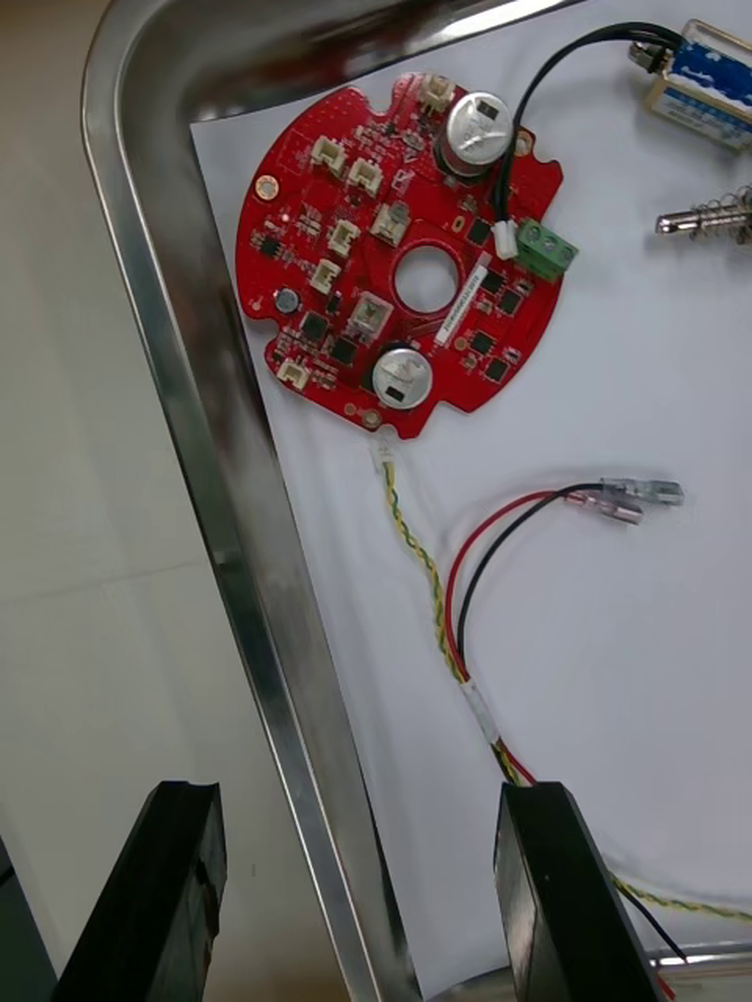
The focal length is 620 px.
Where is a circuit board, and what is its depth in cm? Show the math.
Position in the image: (325, 230)
Opposite edges: (306, 110), (457, 407)
Apparent size = √((457 - 306)² + (407 - 110)²) = 333 px
Real size ≈ 8.9 cm
Depth = focal length · real size / apparent size = 620 · 8.9 / 333 = 16.6 cm
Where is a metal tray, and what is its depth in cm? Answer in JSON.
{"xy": [144, 82], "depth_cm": 15.7}
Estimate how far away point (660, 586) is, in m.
0.19
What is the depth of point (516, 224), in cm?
16.8
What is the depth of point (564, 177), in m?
0.17
